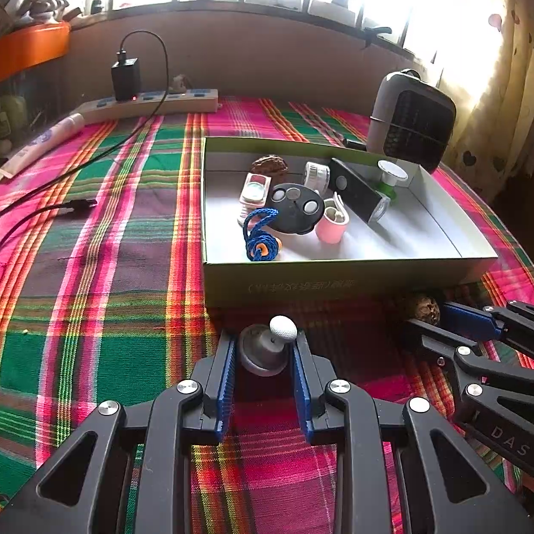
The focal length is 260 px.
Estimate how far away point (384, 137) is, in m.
0.270
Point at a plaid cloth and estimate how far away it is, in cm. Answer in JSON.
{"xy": [90, 309], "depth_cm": 12.6}
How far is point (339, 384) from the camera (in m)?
0.077
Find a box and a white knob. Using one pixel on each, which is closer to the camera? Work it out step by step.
Box: pixel (424, 243), depth ≈ 20.7 cm
White knob: pixel (282, 328), depth ≈ 10.2 cm
Depths: 10.2 < 20.7
Answer: white knob
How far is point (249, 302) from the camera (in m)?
0.136
